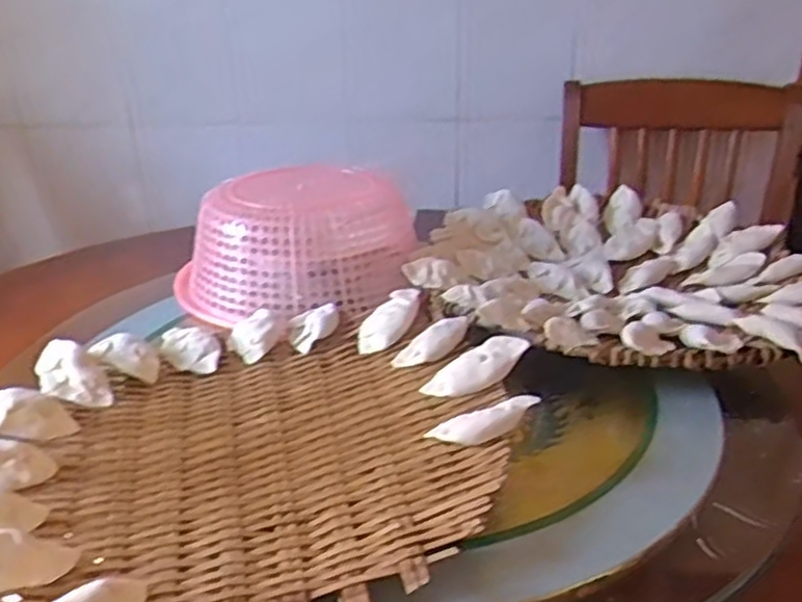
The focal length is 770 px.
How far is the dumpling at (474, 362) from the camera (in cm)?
59.2
